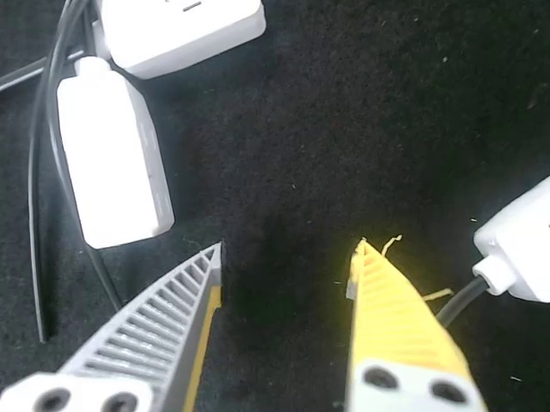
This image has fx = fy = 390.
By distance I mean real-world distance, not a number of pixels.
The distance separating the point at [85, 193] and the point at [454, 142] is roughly 4.9 inches.
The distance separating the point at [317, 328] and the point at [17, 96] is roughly 5.3 inches.
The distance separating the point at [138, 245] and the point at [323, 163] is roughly 2.9 inches.
